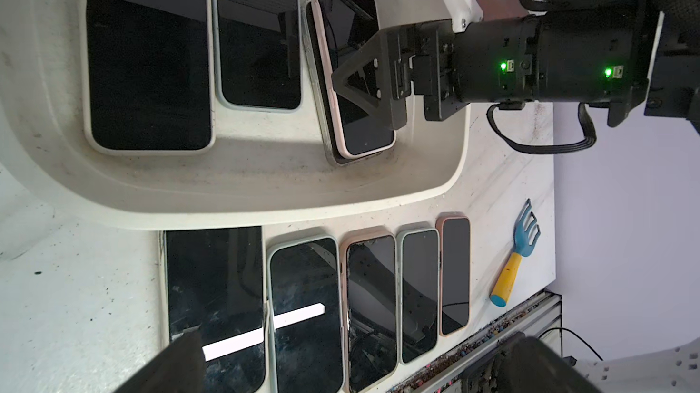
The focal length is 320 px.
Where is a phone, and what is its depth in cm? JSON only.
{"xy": [256, 7], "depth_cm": 27.1}
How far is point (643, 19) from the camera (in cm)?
17.3
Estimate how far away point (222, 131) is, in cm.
25.7
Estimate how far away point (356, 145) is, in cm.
33.2
